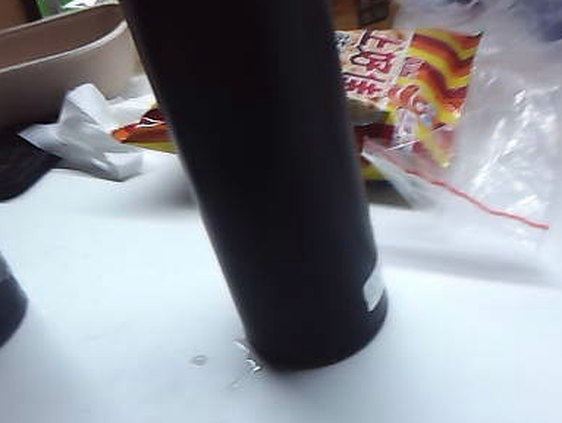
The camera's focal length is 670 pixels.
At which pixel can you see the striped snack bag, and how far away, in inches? (402,81), 14.5 inches
